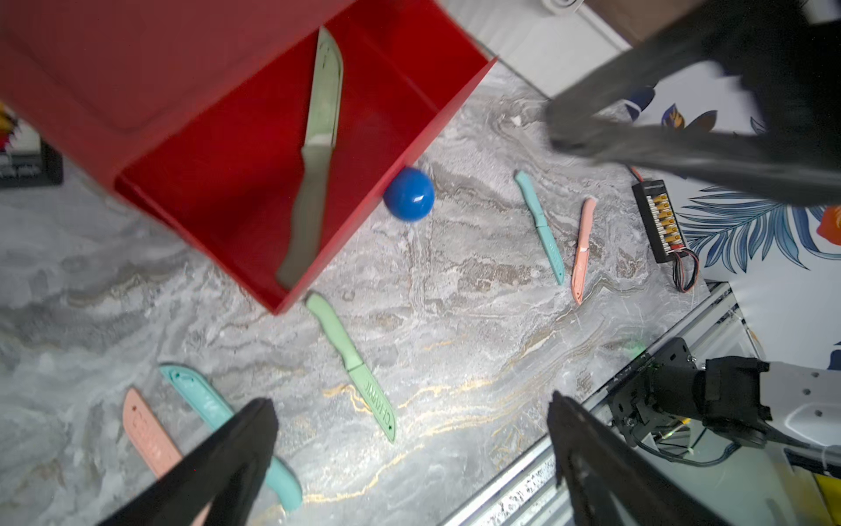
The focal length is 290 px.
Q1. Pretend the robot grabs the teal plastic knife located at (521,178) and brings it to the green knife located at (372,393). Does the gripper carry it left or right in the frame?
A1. left

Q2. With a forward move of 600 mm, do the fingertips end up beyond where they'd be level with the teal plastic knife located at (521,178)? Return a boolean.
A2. true

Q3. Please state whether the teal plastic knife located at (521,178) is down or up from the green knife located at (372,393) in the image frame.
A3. up

